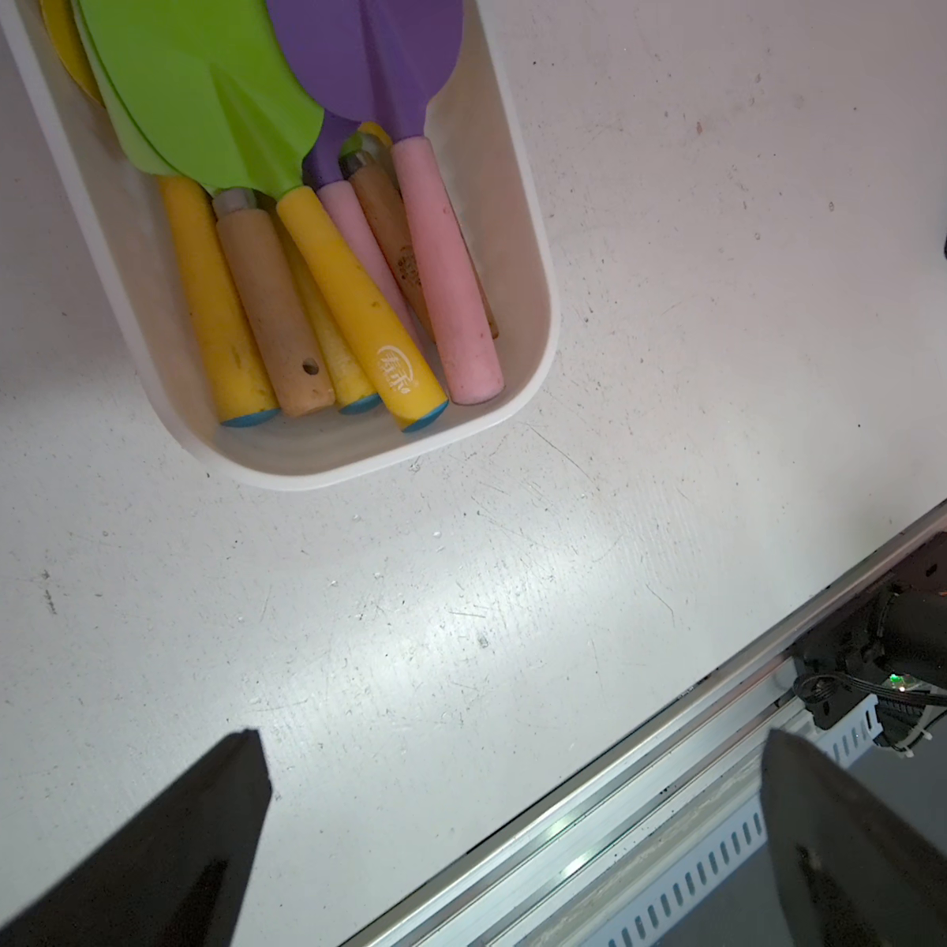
Should the jaws be shifted right to match up with the storage box at (540, 328)? True or false? Answer: True.
Compute the depth of the storage box at (540, 328) in camera coordinates. (Unit: inches) Answer: 9.3 inches.
Along the gripper's own up/down axis, how far is the storage box at (540, 328) from the gripper's pointing line? (Unit: inches) Answer: 1.3 inches up.
